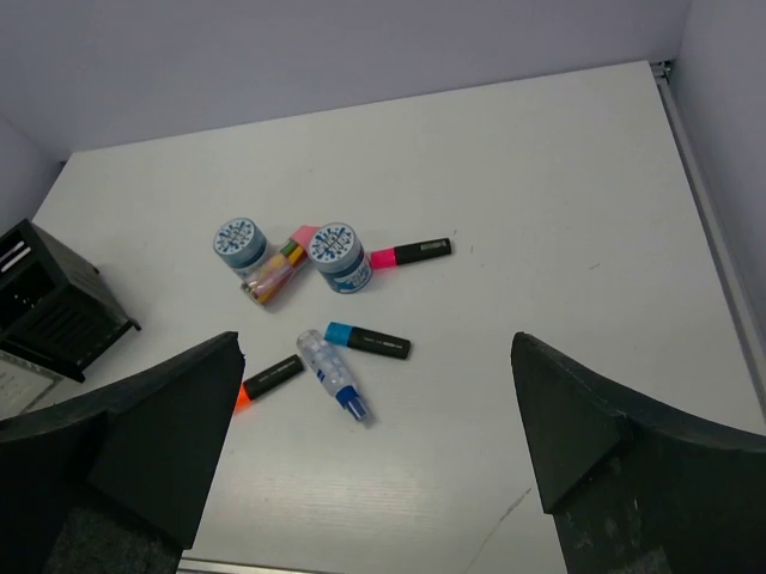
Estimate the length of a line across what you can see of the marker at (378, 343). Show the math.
Real span: about 10.8 cm
Edge pixels: (326, 331), (411, 351)
Apparent span = sqrt((411 - 326)^2 + (351 - 331)^2) = 87 px
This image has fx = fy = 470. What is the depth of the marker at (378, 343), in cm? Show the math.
Distance from the camera = focal length * real span / apparent span = 470 * 10.8 / 87 = 58.3 cm
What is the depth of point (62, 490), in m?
0.071
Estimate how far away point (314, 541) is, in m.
0.465
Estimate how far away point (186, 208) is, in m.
0.785
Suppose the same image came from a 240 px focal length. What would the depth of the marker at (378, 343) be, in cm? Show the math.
Distance from the camera = focal length * real span / apparent span = 240 * 10.8 / 87 = 29.8 cm
